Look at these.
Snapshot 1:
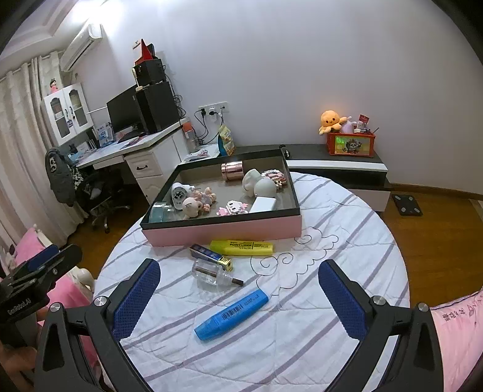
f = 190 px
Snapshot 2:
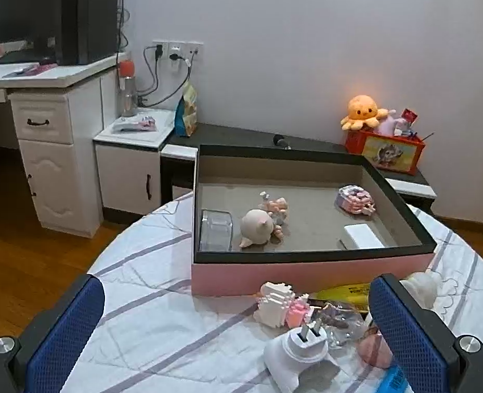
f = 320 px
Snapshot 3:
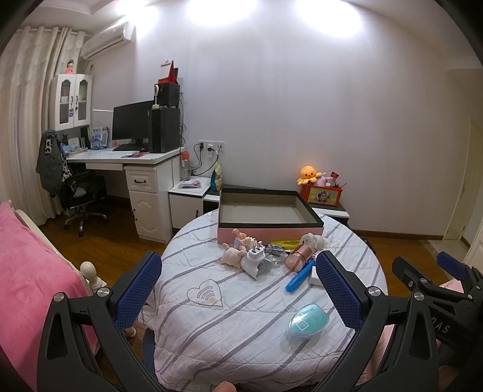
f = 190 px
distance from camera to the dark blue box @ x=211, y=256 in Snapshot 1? approximately 274 mm
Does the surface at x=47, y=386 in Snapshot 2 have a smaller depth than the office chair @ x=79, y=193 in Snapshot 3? yes
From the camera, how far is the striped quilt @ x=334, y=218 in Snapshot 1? approximately 304 mm
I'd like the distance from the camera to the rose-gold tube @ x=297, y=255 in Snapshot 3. approximately 365 mm
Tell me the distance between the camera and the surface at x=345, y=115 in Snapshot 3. approximately 1324 mm
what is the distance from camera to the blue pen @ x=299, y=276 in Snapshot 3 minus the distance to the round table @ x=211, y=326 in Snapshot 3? approximately 90 mm
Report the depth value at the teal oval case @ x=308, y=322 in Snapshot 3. approximately 222 mm
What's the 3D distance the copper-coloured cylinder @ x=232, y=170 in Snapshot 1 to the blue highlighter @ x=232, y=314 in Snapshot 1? approximately 321 mm
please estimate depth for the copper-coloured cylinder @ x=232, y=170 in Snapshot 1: approximately 447 mm
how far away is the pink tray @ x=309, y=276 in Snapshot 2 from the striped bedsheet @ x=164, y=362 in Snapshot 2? approximately 164 mm
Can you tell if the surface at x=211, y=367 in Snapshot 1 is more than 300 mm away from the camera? no
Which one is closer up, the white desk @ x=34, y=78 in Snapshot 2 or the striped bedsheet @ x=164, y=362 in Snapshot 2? the striped bedsheet
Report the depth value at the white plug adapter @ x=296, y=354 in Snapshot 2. approximately 222 mm
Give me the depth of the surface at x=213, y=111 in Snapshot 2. approximately 1500 mm
